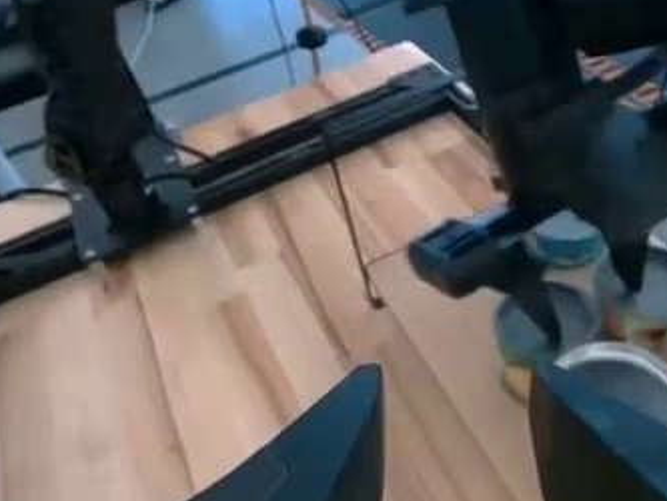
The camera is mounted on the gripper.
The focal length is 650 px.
Input: Which is more close to camera, pixel (459, 231) or pixel (341, 455)?
(1) pixel (459, 231) (2) pixel (341, 455)
Output: (2)
Input: Which is more close to camera, pixel (659, 293) or pixel (345, 303)?
(1) pixel (659, 293) (2) pixel (345, 303)
Output: (1)
Input: Which is more close to camera, pixel (619, 357) or pixel (175, 65)?
(1) pixel (619, 357) (2) pixel (175, 65)
Output: (1)
Input: What's the range from the camera to pixel (247, 265)?
(1) 1684 mm (2) 1043 mm (3) 399 mm (4) 645 mm
Output: (4)
